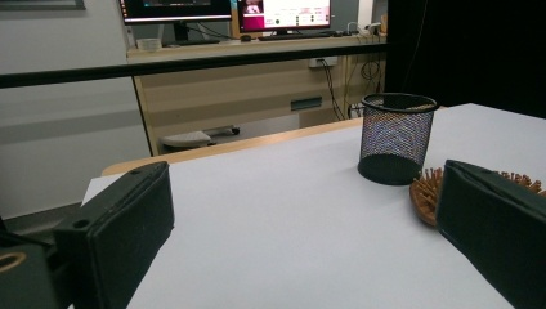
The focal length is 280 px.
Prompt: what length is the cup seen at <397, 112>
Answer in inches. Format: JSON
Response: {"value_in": 4.9}

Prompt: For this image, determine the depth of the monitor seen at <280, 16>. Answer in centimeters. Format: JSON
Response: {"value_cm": 173.9}

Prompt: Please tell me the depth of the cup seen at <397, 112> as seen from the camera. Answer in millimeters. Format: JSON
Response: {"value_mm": 309}

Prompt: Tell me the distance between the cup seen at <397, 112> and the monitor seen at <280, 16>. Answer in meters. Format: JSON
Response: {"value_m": 1.651}

